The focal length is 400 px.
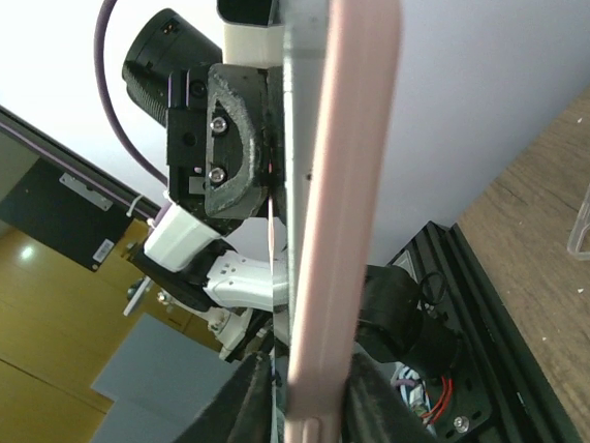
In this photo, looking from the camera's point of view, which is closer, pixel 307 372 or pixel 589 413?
pixel 307 372

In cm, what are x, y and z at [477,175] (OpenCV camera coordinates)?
(30.7, -7.7, 67.1)

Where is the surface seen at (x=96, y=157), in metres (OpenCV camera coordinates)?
(-0.366, -0.117, 0.747)

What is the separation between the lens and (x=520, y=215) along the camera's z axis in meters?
0.501

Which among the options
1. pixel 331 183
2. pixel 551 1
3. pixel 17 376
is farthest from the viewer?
pixel 17 376

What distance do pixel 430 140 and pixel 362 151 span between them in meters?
0.644

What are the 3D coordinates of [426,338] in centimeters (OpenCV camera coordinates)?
(14.0, 12.5, 42.4)

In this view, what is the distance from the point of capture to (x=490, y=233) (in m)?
0.536

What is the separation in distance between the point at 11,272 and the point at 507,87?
3846 millimetres

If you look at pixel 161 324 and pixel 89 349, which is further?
pixel 161 324

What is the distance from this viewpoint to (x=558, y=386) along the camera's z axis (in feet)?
1.075

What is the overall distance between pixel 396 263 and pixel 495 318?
29.1 cm

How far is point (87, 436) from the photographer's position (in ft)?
9.900

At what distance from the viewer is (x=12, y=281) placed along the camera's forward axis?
3.291m

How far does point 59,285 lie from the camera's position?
3390 mm

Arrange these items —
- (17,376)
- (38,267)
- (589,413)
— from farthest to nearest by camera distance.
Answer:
(38,267) > (17,376) > (589,413)

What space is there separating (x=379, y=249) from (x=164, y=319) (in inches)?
129.08

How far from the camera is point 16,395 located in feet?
9.767

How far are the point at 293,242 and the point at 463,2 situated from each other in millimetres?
634

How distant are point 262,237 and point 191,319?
3181 millimetres

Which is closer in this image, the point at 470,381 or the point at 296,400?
the point at 296,400

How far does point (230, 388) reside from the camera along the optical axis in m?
0.071

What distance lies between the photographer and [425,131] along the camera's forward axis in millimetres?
653
